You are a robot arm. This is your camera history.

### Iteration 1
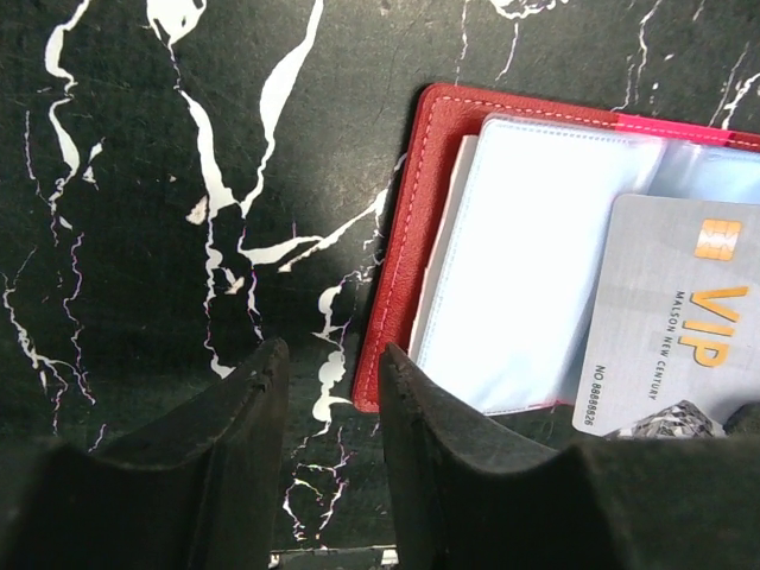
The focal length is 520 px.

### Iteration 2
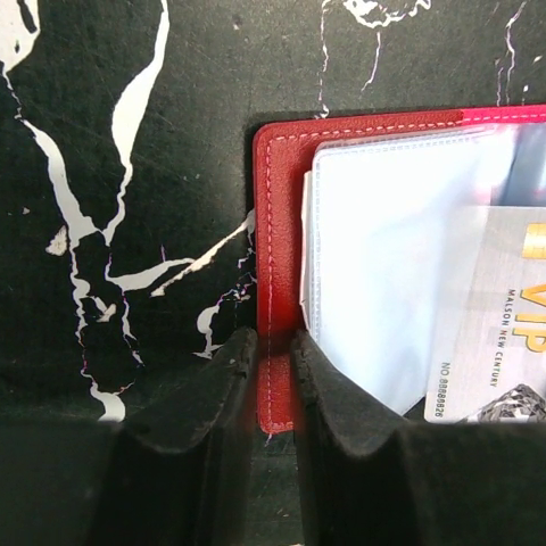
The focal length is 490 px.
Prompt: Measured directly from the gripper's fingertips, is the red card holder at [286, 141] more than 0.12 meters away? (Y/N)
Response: N

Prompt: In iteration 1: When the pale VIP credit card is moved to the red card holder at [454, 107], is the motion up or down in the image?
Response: up

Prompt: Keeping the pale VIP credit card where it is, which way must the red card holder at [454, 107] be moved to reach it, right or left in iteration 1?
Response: right

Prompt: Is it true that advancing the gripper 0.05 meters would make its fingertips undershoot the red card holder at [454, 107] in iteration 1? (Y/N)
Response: N

